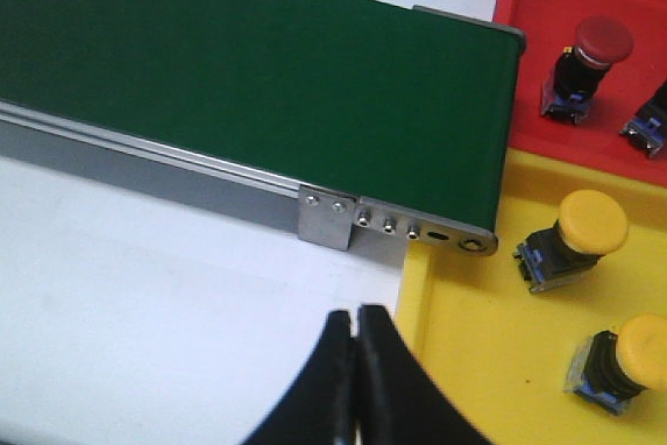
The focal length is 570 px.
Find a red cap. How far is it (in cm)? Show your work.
Position in the image: (604, 37)
Edge pixels: (581, 22), (627, 57)
Span in pixels = √((627 − 581)² + (57 − 22)²) = 58 px
Actual span ≈ 3.7 cm
Depth = focal length × actual span ÷ span in pixels = 570 × 3.7 ÷ 58 = 36.4 cm
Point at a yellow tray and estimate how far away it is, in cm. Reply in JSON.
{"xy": [495, 344], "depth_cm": 34.6}
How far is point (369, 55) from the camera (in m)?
0.36
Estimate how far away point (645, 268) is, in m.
0.38
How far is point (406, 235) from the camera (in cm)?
31.5
